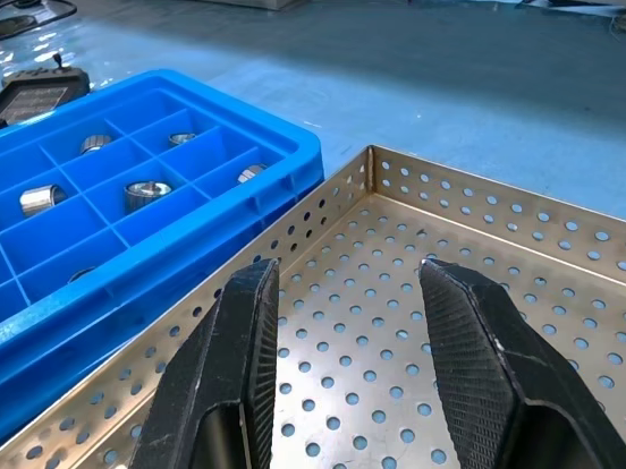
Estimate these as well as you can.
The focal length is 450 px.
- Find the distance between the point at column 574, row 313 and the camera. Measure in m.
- It's roughly 0.220 m from the lens.
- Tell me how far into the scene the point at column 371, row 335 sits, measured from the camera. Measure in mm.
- The depth is 223 mm.
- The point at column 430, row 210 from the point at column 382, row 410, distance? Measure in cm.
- About 13.6 cm.
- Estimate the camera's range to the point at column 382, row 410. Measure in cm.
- It's about 19.4 cm away.
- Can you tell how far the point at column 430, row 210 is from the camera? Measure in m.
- Around 0.285 m.
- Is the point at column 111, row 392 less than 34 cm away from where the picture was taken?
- yes
